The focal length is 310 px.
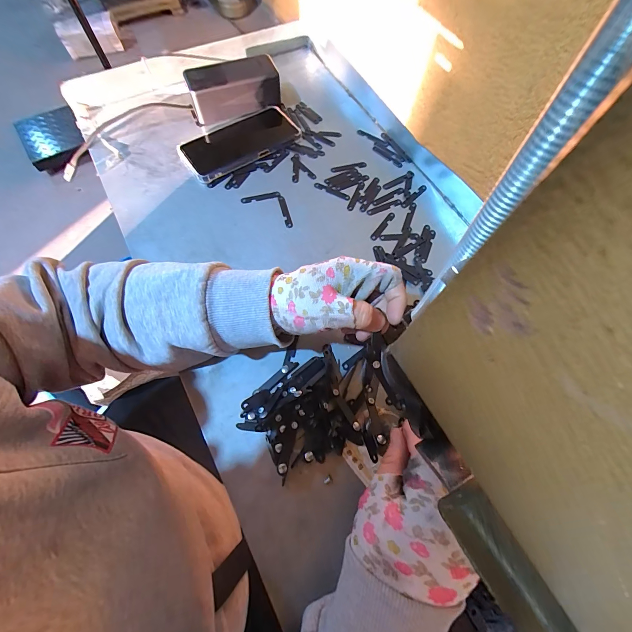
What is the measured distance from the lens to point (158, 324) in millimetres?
266

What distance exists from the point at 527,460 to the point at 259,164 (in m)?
0.452

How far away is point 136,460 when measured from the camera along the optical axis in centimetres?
27.5

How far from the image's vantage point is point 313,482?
291mm

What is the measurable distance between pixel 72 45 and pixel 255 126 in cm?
202.6

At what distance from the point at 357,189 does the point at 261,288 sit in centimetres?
24.4

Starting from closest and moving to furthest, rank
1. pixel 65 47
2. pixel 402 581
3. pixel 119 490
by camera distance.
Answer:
pixel 402 581 → pixel 119 490 → pixel 65 47

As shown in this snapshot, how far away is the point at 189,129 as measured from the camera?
0.466 m

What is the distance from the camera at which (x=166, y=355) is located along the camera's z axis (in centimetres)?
27.6

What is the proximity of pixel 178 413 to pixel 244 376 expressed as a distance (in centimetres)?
18.2

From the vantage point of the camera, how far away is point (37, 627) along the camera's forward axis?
165 millimetres

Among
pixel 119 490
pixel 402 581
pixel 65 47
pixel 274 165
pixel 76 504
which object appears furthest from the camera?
pixel 65 47

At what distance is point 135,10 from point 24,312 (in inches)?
90.31

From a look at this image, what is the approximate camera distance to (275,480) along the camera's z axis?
28.7 centimetres

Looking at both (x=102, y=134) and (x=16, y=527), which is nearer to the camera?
(x=16, y=527)

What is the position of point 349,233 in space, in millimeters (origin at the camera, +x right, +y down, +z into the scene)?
(43, -107, 405)

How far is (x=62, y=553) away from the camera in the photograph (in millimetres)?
198

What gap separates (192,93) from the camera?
414 mm

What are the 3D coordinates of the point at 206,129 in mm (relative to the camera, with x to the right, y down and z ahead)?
(-162, -278, 467)

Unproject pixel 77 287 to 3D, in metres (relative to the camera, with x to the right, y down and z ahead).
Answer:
(-0.209, -0.025, 0.275)

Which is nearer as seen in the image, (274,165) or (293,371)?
(293,371)

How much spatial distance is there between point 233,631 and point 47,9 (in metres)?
2.644
